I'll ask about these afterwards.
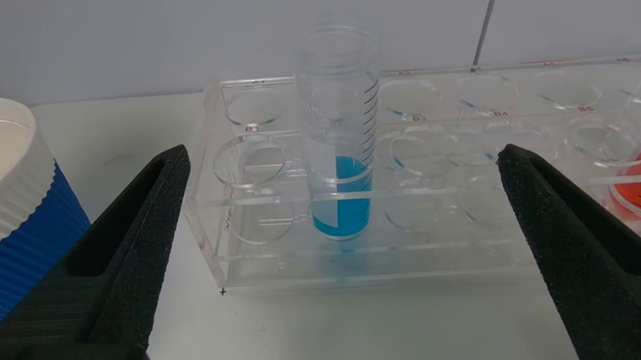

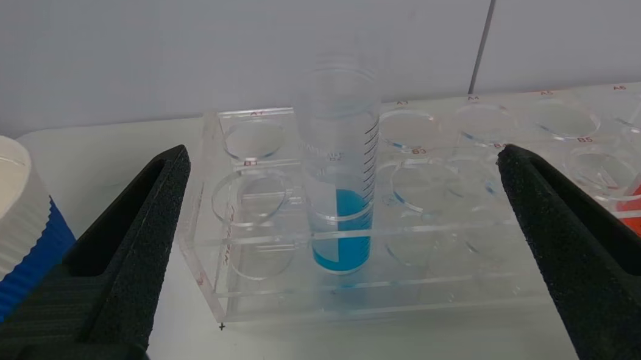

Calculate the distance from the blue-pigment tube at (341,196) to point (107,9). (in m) 0.225
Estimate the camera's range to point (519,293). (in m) 0.227
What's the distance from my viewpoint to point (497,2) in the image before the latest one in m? 0.282
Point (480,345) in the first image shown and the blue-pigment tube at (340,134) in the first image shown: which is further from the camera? point (480,345) in the first image shown
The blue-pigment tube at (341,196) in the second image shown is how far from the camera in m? 0.147
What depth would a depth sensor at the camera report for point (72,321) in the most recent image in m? 0.063
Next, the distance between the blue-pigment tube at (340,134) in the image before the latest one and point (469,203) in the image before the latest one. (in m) 0.143
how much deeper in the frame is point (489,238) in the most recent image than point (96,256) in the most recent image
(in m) 0.163
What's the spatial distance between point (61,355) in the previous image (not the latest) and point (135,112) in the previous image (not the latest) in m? 0.291
